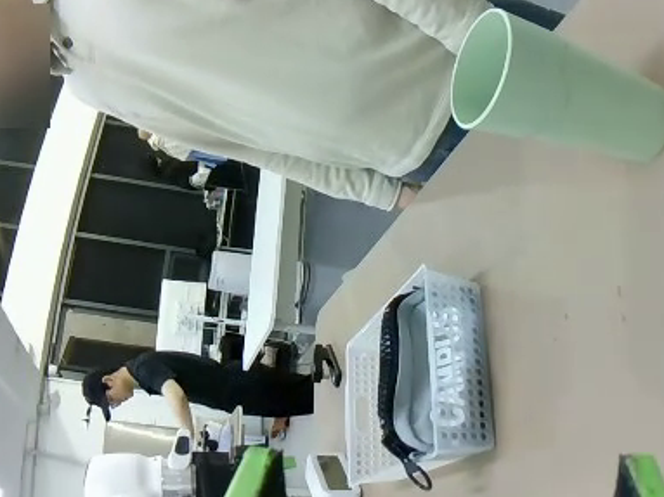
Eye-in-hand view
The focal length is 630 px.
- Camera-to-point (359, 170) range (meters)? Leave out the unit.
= 0.913
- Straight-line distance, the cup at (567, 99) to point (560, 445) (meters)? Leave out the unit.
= 0.281
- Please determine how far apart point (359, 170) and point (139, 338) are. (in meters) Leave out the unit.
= 4.569
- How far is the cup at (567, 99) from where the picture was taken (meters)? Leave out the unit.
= 0.358
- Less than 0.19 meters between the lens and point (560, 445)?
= no
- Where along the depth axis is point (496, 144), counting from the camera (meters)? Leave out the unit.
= 0.655
